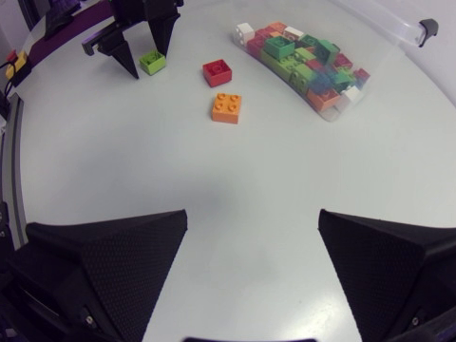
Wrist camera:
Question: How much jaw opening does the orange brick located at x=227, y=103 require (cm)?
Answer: 3.1cm

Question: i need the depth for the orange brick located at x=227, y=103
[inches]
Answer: 10.1in

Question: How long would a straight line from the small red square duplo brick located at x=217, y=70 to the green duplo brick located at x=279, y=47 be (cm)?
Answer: 9.4cm

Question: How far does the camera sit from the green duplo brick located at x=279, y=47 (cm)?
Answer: 26.5cm

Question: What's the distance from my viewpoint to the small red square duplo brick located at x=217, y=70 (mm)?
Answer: 289mm

